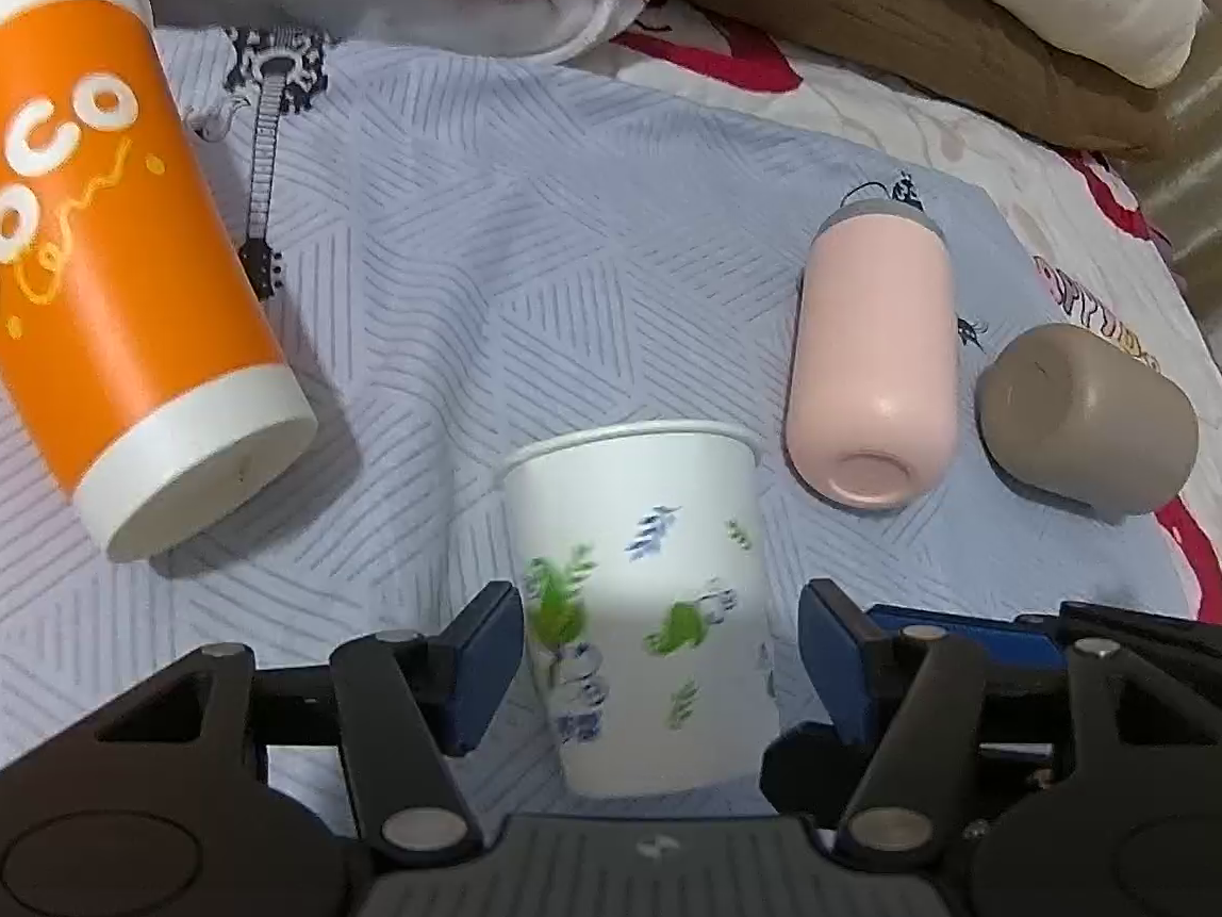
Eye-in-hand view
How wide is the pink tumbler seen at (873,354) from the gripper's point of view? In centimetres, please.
Probably around 6.0 centimetres.
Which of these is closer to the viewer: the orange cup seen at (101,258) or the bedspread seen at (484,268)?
The orange cup, it seems.
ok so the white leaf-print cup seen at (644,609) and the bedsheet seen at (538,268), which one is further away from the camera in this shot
The bedsheet is further.
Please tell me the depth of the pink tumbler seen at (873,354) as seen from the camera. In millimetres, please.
Depth: 257 millimetres.
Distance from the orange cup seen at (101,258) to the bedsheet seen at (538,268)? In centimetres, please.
It comes to 15.8 centimetres.
